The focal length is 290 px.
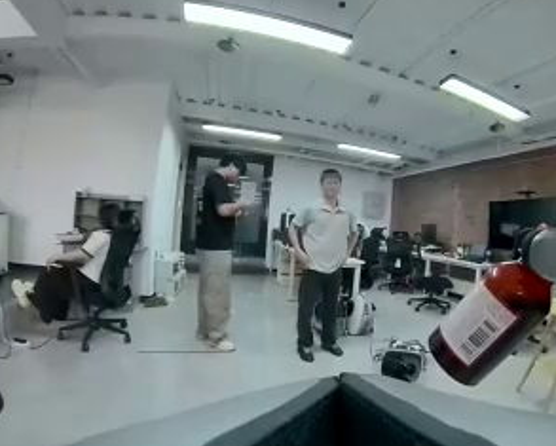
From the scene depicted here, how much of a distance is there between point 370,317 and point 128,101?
13.195 feet

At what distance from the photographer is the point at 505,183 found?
11.769 feet

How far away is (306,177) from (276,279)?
2.119 m

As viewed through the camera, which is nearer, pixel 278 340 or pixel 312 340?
pixel 312 340

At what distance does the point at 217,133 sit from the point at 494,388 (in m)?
5.476

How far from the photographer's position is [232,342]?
8.170ft

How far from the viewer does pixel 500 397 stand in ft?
4.664

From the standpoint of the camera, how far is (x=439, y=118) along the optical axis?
12.026 ft

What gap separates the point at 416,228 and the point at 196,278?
4436 millimetres

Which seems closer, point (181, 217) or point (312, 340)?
point (312, 340)

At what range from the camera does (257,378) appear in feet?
6.531

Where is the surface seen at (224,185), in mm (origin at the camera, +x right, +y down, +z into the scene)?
(-454, -321, 2469)

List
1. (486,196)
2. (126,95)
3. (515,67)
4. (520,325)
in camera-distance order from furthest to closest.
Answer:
(486,196)
(126,95)
(515,67)
(520,325)

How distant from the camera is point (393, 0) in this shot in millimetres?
1767

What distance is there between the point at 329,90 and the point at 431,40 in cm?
156.9

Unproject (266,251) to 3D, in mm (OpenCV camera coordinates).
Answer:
(-236, 571, 5812)

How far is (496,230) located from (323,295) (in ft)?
9.734

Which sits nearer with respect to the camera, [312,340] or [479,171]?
[312,340]

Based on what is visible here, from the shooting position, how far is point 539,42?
158.9 cm

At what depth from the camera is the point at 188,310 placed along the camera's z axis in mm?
3491

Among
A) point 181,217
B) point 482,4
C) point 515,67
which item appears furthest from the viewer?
point 181,217

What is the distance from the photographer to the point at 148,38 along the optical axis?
2485 mm

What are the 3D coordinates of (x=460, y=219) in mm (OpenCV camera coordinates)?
(3261, -82, 4477)
